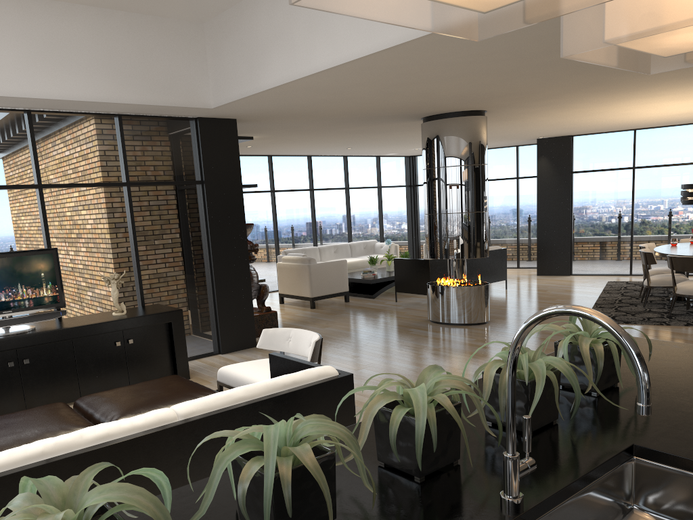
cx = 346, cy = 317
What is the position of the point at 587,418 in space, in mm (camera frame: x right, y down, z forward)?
(658, 277, 1634)

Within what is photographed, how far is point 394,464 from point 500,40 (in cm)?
370

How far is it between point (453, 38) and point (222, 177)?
3635 mm

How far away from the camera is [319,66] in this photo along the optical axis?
15.6 ft

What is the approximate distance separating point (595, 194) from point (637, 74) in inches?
247

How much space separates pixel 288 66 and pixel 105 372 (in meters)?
3.29

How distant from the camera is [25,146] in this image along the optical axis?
18.7ft

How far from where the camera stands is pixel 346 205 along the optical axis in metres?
13.4

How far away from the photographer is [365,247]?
13.4 metres

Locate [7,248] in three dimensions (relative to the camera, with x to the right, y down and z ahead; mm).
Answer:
(-3235, -659, 5694)

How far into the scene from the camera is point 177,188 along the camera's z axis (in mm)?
6706

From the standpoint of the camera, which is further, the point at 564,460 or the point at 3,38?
the point at 3,38

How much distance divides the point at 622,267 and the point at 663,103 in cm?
434

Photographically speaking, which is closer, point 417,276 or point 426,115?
point 426,115

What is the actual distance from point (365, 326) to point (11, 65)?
198 inches

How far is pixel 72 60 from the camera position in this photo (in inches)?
208

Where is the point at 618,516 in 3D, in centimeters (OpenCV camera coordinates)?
(66, 48, 144)

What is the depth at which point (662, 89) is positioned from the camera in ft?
21.9

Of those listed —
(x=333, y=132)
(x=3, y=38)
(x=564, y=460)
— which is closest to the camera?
(x=564, y=460)

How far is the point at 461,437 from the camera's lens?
1.56m

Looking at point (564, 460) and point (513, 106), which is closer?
point (564, 460)

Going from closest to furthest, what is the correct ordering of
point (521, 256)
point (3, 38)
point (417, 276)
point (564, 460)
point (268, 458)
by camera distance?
point (268, 458), point (564, 460), point (3, 38), point (417, 276), point (521, 256)

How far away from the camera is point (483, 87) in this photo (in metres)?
5.88
